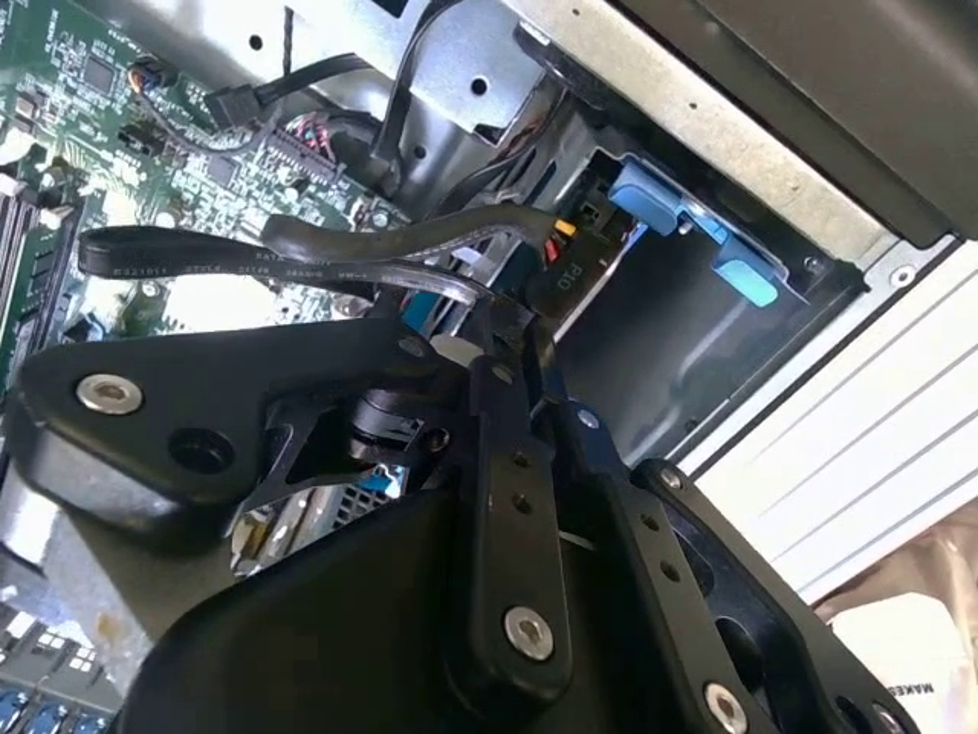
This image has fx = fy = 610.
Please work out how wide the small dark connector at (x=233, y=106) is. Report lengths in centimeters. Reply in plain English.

I'd say 1.8 cm.

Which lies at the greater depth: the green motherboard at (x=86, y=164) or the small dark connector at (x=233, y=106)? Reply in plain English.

Probably the green motherboard.

